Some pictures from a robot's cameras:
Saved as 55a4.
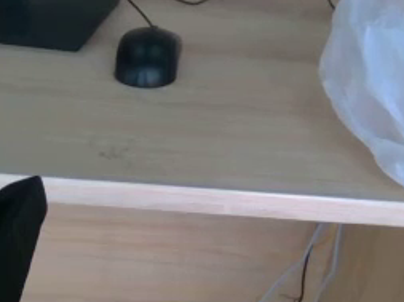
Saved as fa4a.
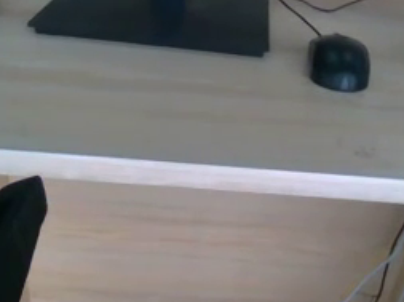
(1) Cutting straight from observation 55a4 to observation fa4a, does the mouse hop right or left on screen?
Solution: Right.
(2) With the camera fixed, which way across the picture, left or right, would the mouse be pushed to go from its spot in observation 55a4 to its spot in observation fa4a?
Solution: Right.
